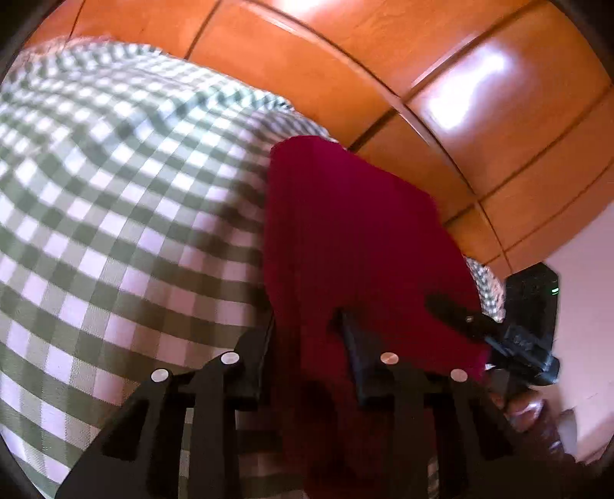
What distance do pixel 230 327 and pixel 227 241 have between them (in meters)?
0.06

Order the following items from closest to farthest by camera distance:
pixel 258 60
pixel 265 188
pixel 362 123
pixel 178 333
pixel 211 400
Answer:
1. pixel 211 400
2. pixel 178 333
3. pixel 265 188
4. pixel 258 60
5. pixel 362 123

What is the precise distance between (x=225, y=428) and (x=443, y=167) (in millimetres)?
608

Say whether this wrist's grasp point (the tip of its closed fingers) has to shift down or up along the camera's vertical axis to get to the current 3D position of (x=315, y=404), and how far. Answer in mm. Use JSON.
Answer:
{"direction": "down", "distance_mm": 41}

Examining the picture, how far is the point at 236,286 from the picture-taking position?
0.14 metres

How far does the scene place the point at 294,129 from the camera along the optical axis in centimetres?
29.1

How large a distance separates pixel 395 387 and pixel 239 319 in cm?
9.3

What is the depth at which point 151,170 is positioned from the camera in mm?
132

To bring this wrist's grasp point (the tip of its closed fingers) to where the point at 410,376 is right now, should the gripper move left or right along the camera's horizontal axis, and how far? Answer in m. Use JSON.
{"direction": "right", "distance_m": 0.037}

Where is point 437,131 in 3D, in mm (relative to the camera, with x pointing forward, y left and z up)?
(397, -284, 266)

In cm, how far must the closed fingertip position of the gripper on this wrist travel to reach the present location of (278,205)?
7.7

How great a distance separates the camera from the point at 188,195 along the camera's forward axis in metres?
0.14

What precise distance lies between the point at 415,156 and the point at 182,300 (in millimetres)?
525

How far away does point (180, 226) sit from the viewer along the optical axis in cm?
13.2

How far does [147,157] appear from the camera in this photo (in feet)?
0.44

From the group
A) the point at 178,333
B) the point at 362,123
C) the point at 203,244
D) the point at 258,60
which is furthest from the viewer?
the point at 362,123

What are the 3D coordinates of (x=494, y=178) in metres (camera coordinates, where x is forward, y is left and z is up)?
(0.464, -0.516, 0.211)

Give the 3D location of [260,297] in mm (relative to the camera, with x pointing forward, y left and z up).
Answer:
(143, 28, -26)

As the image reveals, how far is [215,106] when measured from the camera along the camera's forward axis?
0.20m

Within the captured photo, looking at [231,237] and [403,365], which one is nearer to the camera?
[403,365]

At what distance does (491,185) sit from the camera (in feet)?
1.59

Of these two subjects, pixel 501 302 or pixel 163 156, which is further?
pixel 501 302

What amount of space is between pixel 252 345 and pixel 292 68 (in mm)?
430

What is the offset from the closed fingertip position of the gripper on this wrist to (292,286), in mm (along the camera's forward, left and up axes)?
(0, 7, 18)

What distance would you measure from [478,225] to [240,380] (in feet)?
2.67

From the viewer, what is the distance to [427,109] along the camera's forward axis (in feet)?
1.18

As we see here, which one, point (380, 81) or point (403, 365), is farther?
point (380, 81)
